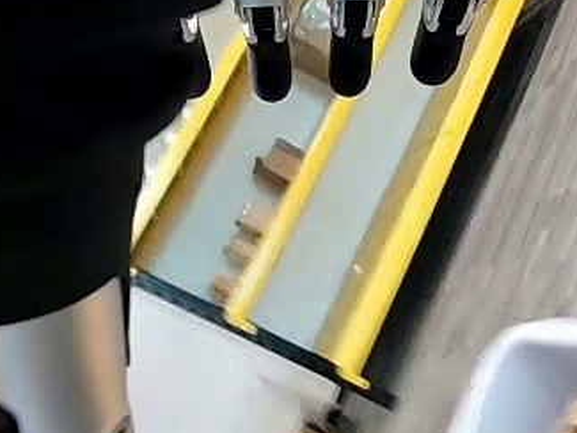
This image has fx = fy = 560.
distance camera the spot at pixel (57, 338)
0.068 m
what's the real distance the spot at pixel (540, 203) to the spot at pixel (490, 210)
0.169 m
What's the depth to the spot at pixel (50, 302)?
0.064 m
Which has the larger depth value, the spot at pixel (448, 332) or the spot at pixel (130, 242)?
the spot at pixel (448, 332)
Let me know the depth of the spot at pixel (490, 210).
1.257 m
